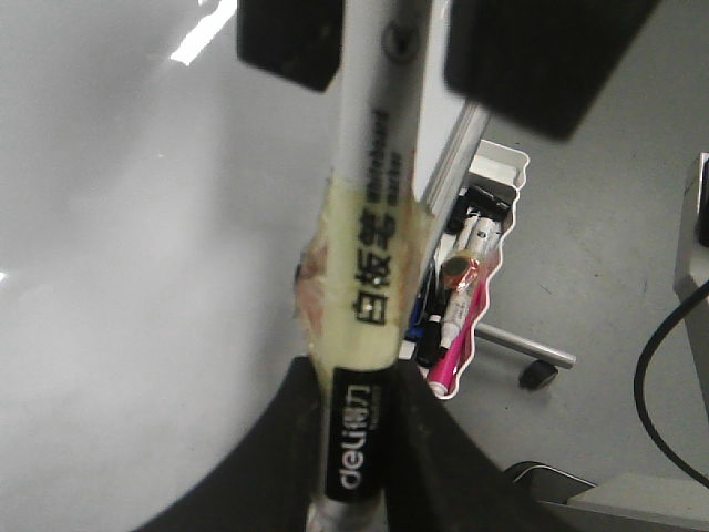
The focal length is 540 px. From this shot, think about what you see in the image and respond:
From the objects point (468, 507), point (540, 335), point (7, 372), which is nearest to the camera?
point (468, 507)

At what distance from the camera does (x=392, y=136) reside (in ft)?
0.299

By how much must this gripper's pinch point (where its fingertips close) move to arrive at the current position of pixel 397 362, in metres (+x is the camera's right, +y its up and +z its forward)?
(0.009, 0.009, -0.008)

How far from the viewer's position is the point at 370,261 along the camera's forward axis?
97mm

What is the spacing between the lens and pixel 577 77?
0.111m

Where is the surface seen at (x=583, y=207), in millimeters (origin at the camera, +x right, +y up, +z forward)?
(543, 86, 1308)

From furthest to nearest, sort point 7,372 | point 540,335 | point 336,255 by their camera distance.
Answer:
point 540,335 > point 7,372 > point 336,255

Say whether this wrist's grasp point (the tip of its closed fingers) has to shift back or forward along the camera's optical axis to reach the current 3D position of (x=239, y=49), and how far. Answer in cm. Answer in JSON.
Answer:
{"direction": "forward", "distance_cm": 5.3}

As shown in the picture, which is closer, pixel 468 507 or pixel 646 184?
pixel 468 507

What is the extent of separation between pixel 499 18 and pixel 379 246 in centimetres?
5.2

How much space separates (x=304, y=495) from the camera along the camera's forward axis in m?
0.075

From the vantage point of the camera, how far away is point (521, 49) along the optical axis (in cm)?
11.1

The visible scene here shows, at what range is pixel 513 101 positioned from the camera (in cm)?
11.9

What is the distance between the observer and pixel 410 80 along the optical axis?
0.294ft

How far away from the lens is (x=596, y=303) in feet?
3.859

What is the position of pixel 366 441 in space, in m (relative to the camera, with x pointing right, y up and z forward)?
(0.002, -0.036, 0.100)

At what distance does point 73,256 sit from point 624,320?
116.5cm

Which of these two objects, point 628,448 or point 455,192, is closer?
point 455,192

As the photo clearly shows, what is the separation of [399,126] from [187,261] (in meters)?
0.156

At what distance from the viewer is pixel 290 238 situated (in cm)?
23.3

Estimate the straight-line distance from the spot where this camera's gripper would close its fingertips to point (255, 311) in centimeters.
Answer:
10.5

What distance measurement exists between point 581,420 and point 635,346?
20.9 cm

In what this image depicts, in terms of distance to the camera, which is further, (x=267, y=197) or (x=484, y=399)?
(x=484, y=399)

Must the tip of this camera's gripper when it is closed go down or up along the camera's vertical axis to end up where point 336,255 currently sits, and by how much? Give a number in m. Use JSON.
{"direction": "up", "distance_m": 0.031}

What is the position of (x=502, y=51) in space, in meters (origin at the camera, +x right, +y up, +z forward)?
(0.030, 0.039, 0.112)

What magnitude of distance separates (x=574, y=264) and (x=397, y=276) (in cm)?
122.5
